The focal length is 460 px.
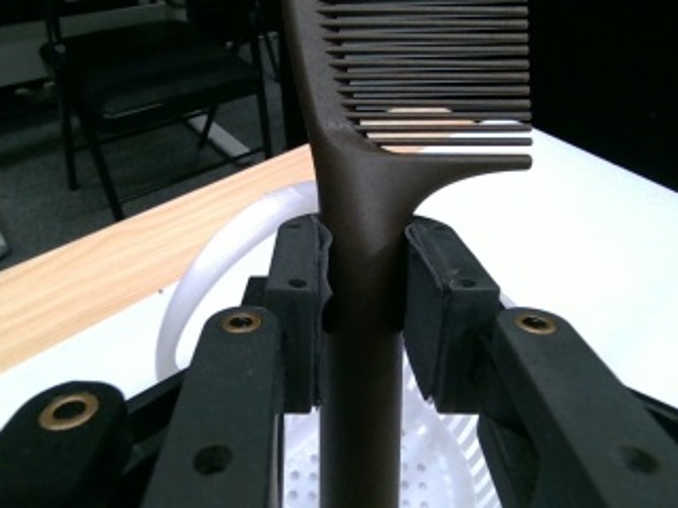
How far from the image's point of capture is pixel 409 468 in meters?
0.211

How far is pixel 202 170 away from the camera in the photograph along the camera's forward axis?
4.706ft

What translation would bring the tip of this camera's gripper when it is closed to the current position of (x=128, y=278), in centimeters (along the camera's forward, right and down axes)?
(19.6, -15.0, 1.5)

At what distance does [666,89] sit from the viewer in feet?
2.394

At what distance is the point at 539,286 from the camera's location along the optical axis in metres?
0.309

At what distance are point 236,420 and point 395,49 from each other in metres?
0.085

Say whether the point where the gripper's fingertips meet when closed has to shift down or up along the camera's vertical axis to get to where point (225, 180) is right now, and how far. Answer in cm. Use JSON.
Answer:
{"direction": "up", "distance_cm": 6.4}

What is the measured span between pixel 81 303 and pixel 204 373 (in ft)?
0.888

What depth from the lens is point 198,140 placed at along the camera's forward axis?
159.7cm

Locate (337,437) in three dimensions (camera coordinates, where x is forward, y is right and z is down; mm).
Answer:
(105, 0, 42)

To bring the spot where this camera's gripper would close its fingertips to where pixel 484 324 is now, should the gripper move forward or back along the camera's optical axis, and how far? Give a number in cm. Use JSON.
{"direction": "back", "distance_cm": 3.1}

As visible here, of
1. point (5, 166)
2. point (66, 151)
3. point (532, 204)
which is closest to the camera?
point (532, 204)

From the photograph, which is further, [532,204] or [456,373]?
[532,204]

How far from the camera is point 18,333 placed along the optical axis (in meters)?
0.269

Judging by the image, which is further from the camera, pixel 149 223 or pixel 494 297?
pixel 149 223

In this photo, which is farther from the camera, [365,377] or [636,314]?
[636,314]

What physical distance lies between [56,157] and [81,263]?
139.1 cm

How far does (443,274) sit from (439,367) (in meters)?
0.017

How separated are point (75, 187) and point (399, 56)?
58.61 inches

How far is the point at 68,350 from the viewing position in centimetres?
24.2

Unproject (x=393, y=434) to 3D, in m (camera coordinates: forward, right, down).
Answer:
(0.108, 0.013, 0.043)

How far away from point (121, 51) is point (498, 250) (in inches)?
41.38

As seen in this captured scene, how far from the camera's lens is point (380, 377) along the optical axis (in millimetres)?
103

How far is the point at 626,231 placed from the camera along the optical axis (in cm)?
36.4

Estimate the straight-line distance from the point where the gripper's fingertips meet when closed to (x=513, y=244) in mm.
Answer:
257

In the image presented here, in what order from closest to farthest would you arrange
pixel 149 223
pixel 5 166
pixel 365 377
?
pixel 365 377, pixel 149 223, pixel 5 166

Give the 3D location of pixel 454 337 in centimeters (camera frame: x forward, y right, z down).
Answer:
(8.0, 2.0, 1.5)
